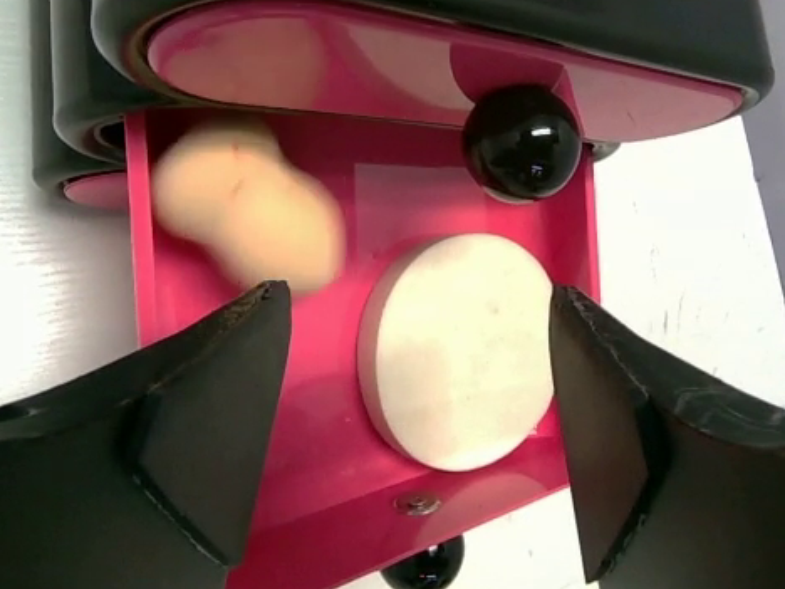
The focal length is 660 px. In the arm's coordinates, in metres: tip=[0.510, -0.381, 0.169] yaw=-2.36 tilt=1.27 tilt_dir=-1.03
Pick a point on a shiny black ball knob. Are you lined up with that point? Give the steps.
Shiny black ball knob: pixel (522, 140)
Spot straight below the gripper: (201, 351)
Offset right in the picture ≈ 0.021 m
Offset up in the picture ≈ 0.040 m
Picture right, in the arm's axes = (cos(yaw), sin(yaw)) = (cos(-2.36), sin(-2.36)) = (-0.710, -0.704)
Picture up, in the arm's axes = (-sin(yaw), cos(yaw)) = (0.704, -0.710)
Move = offset right × picture right + offset up × picture up = 0.021 × (-0.710, -0.704) + 0.040 × (0.704, -0.710) = (0.013, -0.043) m
New position = tip + move = (0.510, -0.381) + (0.013, -0.043) = (0.523, -0.424) m
Length of the move = √(0.013² + (-0.043)²) = 0.045 m
Lined up (within 0.02 m)? 0.045 ≥ 0.02, so no
